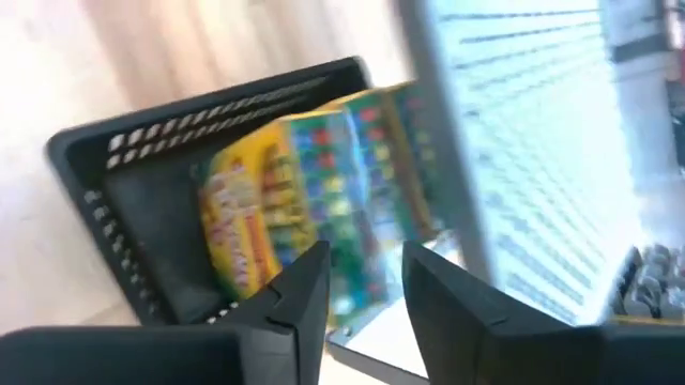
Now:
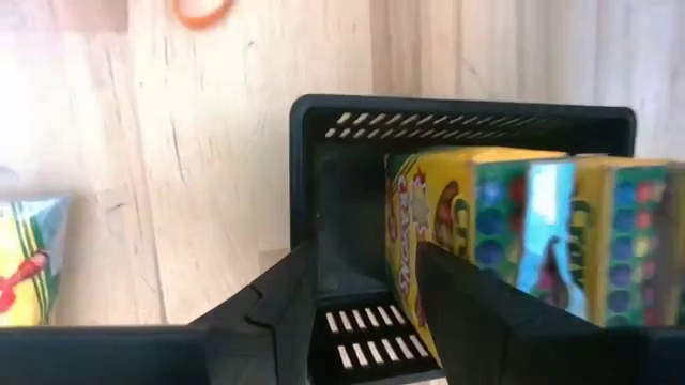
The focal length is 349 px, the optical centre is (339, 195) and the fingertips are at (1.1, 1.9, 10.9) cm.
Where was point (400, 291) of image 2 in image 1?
[238, 287]
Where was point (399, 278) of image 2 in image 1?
[234, 275]
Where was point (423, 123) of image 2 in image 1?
[201, 120]
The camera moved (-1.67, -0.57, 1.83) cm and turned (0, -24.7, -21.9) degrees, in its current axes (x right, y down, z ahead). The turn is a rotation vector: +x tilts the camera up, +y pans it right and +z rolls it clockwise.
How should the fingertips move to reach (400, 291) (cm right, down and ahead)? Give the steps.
Same point in image 1: (238, 287)
Lens distortion: small
With the camera's turn undone = (238, 287) rotated by (0, 24.7, 21.9) degrees = (362, 268)
Parallax in x = 362 − 400 = -38 px
Pixels from centre = 362 − 339 = 23 px
Depth = (focal length × move right − pixels from centre × move ahead) / parallax = (349 × (-1.67) − 23 × 1.83) / (-38) = (-582.83 − 42.09) / (-38) = -624.92 / (-38) = 16.4 cm
Right of the camera = (x − centre x) × depth / focal length = (400 − 339) × 16.4 / 349 = 2.9 cm
Down from the camera = (y − centre y) × depth / focal length = (291 − 195) × 16.4 / 349 = 4.5 cm
Offset = (right, down, depth) − fingertips = (2.9, 4.5, 16.4) − (1.1, 1.9, 10.9) = (1.8, 2.6, 5.5) cm
Would closing now pinch that exact spot? no
